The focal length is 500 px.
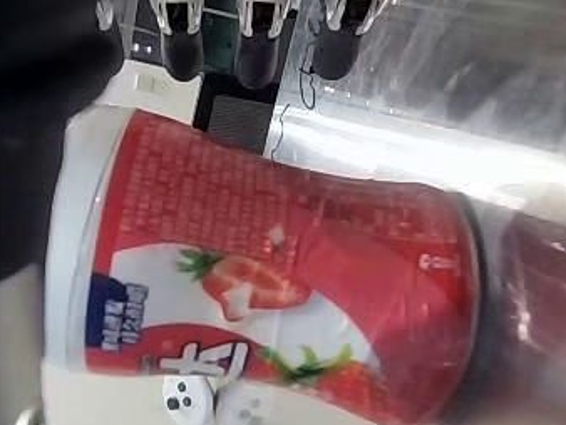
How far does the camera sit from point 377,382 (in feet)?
0.489

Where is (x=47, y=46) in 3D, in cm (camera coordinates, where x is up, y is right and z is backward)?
(1.8, -2.5, -5.0)

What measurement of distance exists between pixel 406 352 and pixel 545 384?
4.44 inches

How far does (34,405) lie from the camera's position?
7.8cm

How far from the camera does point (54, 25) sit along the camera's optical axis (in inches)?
1.97

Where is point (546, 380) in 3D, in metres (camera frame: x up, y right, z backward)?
(-0.066, 0.103, -0.230)

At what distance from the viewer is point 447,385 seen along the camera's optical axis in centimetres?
15.7

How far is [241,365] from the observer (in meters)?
0.138

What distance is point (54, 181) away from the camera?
0.064 meters

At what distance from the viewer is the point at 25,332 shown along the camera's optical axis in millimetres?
70

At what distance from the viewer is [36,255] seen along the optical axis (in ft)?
0.216

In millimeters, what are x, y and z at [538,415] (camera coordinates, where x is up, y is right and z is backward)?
(-81, 100, -232)

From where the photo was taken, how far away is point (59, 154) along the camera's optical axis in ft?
0.204

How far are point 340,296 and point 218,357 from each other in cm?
3.6
